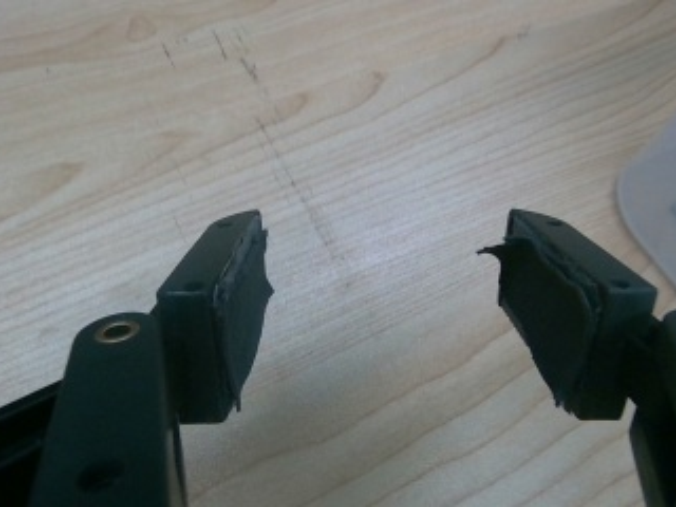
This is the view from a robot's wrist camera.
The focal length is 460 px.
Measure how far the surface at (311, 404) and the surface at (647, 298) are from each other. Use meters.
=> 0.086 meters.
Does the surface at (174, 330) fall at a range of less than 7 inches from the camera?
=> Yes.
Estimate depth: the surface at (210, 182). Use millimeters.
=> 158 millimeters.
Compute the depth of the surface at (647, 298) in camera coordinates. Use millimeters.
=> 71 millimeters.
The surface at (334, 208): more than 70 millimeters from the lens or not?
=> Yes.
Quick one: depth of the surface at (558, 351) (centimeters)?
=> 8.2 centimeters.
